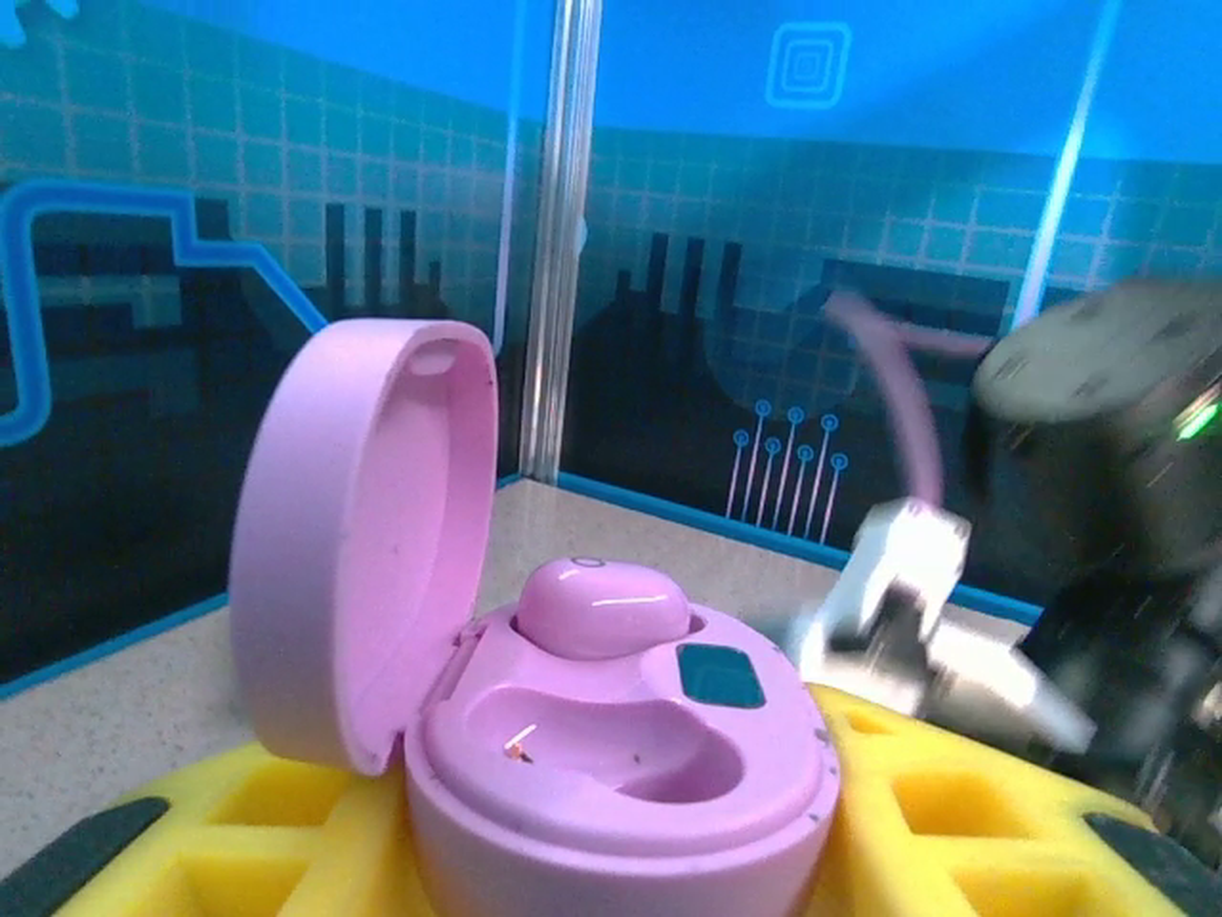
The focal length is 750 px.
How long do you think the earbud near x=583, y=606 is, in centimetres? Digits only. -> 1.9
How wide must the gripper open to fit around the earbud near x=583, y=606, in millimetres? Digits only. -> 11
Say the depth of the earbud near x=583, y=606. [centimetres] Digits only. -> 8.0
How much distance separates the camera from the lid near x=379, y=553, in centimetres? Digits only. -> 7.2
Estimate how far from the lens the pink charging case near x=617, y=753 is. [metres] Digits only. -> 0.069
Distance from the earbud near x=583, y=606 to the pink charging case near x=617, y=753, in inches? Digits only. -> 0.6
